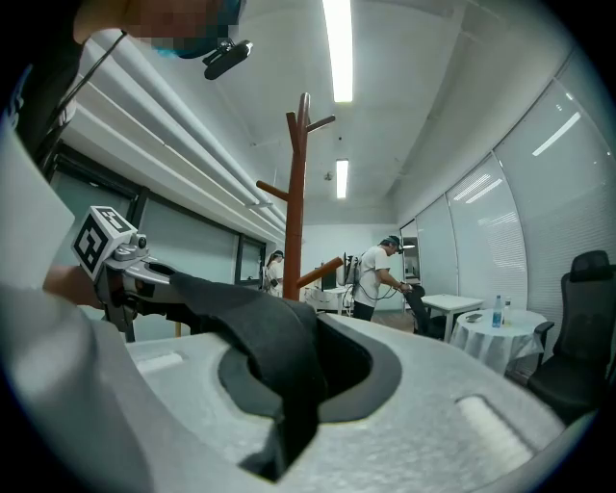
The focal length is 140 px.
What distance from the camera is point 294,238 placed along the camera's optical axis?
27.4 cm

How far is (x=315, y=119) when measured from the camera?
185.9 centimetres

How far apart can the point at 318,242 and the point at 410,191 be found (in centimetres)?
285.7

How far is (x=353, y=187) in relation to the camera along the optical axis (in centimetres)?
381.7

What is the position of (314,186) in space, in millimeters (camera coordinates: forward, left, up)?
(3723, -77, 1531)

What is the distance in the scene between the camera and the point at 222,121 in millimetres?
1412

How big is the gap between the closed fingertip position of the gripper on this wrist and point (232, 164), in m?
1.463

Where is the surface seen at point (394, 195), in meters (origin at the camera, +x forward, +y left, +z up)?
(4.076, -2.595, 1.494)

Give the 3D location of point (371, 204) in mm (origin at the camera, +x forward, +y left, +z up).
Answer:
(4297, -1877, 1226)

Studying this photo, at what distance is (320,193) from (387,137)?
89.83 inches

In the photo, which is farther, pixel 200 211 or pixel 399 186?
pixel 399 186

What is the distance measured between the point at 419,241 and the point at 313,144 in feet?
9.981

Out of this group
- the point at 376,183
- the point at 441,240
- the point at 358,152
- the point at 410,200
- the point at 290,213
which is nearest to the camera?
the point at 290,213

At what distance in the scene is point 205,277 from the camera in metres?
1.796

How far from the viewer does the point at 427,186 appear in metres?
2.341

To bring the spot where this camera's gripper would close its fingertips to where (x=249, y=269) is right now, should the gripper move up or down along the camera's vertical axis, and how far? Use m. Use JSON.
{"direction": "down", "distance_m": 0.496}

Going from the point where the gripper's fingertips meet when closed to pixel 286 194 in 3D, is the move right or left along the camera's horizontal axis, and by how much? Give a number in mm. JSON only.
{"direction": "left", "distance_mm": 48}

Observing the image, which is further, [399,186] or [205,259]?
[399,186]

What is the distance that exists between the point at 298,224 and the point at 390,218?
4.591 meters

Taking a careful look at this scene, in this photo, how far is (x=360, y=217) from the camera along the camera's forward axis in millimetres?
4275

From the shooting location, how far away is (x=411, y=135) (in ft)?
6.384

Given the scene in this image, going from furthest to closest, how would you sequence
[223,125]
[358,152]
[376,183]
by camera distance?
[376,183], [358,152], [223,125]

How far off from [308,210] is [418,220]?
122.21 inches

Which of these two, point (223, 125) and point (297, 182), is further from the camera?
point (223, 125)

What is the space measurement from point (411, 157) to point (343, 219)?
8.096ft

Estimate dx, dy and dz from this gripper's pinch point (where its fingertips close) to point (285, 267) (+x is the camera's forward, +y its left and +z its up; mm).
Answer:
(160, 42, 9)

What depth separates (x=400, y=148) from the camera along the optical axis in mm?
2318
